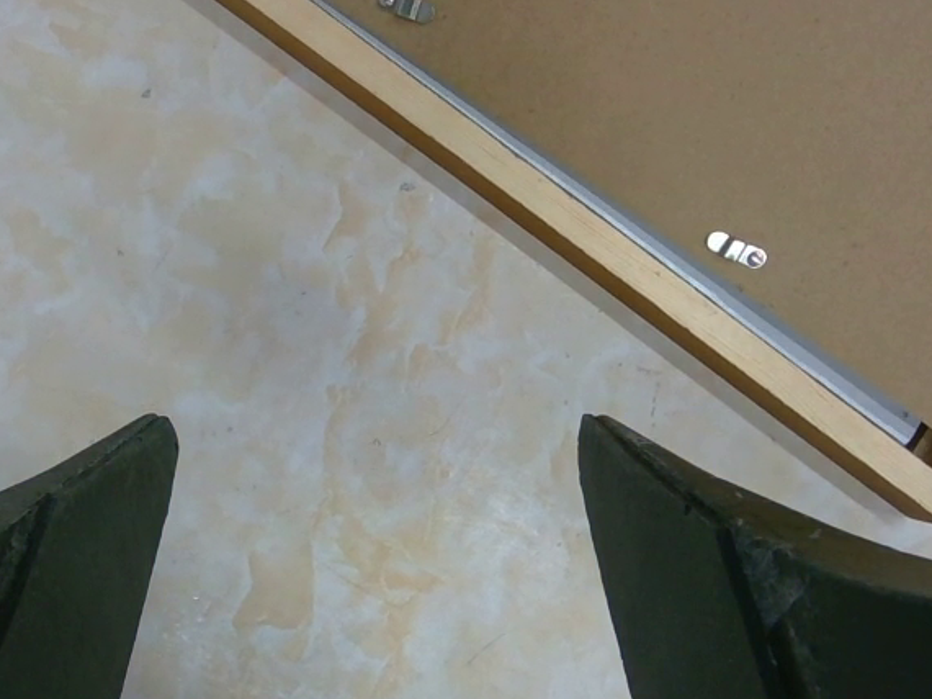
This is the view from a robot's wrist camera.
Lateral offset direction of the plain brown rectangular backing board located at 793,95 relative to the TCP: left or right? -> right
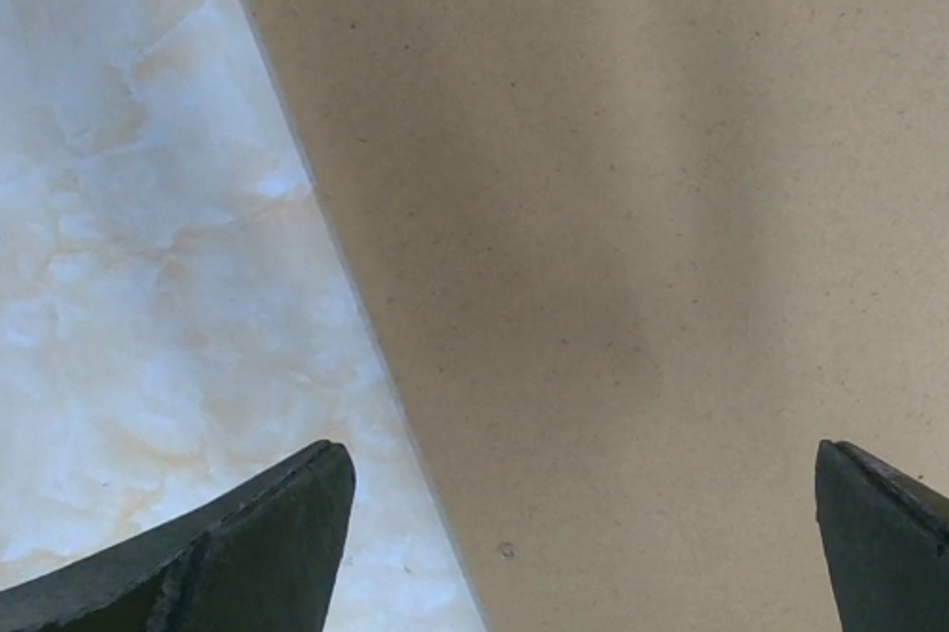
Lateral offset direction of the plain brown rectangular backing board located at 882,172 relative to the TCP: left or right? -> right
